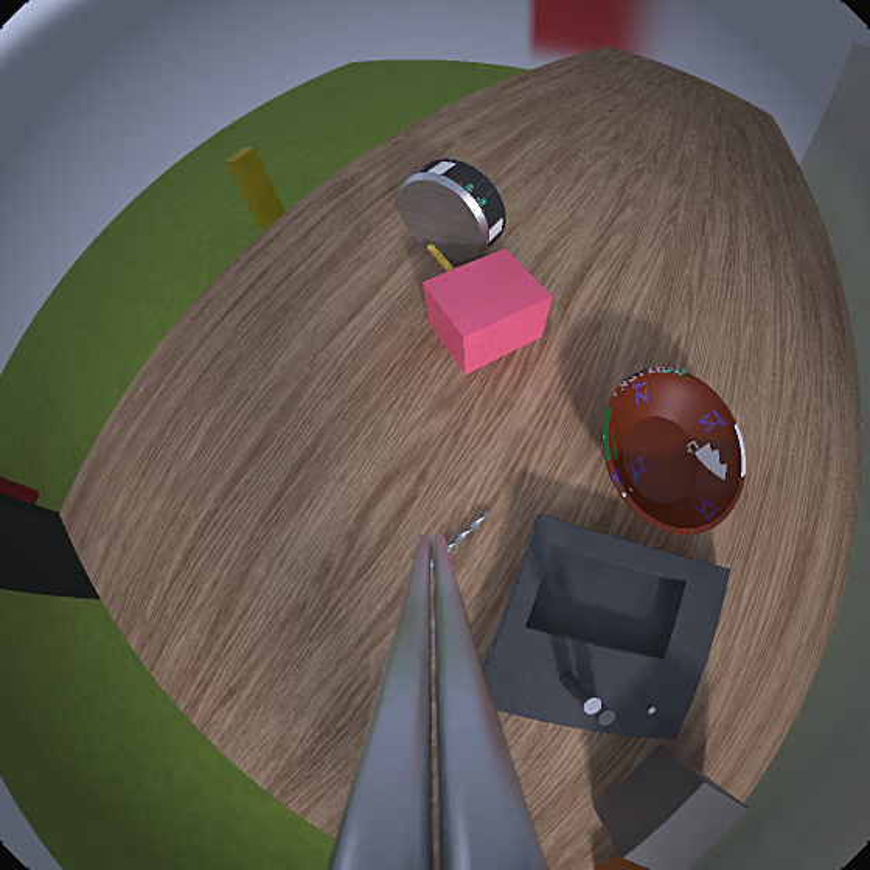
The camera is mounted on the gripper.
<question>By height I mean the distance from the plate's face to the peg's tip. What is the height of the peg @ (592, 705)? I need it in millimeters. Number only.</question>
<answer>47</answer>
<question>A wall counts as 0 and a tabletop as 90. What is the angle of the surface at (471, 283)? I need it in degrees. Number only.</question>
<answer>90</answer>
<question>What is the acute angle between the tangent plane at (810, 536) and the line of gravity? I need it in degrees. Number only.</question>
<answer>90</answer>
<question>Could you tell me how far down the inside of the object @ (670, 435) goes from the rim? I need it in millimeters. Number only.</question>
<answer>26</answer>
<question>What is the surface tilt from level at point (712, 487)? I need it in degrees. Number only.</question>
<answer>48</answer>
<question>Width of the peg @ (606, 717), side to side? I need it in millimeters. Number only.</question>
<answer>9</answer>
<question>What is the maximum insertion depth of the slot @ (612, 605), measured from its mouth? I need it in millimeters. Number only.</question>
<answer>14</answer>
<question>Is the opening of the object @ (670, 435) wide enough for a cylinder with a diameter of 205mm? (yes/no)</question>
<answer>no</answer>
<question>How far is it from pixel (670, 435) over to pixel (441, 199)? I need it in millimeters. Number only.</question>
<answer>228</answer>
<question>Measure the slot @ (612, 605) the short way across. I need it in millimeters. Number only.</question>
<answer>49</answer>
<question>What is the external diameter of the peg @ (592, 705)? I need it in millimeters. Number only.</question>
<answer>8</answer>
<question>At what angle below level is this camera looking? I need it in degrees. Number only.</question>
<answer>69</answer>
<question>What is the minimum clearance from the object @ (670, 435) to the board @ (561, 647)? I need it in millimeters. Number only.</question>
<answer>13</answer>
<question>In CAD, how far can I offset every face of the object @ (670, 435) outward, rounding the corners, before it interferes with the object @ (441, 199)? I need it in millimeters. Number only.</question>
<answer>139</answer>
